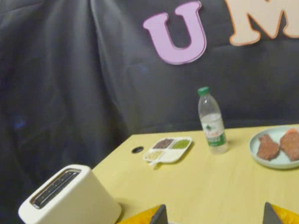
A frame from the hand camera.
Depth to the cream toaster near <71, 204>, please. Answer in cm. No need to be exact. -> Roughly 32 centimetres.
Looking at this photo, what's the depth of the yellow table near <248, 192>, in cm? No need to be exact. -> Roughly 34 centimetres.
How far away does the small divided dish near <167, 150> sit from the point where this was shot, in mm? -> Roughly 645 millimetres.
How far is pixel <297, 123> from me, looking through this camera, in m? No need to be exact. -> Roughly 0.59 metres.
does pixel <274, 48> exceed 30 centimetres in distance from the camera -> Yep.
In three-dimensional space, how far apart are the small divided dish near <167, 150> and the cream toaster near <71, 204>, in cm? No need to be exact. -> Roughly 40 centimetres.
